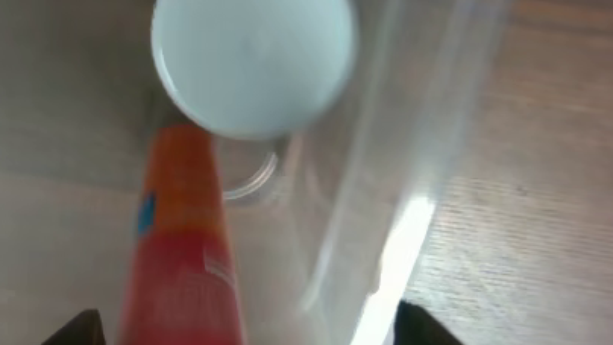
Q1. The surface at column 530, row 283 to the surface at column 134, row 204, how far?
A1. 0.181 metres

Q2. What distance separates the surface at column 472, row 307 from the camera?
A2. 0.243 metres

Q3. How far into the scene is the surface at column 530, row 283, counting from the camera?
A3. 0.241 metres

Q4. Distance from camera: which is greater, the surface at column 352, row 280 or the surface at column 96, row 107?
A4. The surface at column 352, row 280

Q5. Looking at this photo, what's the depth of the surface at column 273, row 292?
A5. 0.227 metres

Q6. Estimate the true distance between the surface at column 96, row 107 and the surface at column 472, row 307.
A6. 0.190 metres

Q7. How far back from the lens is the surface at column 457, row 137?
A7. 0.208 metres

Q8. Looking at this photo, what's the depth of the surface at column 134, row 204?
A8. 0.201 metres

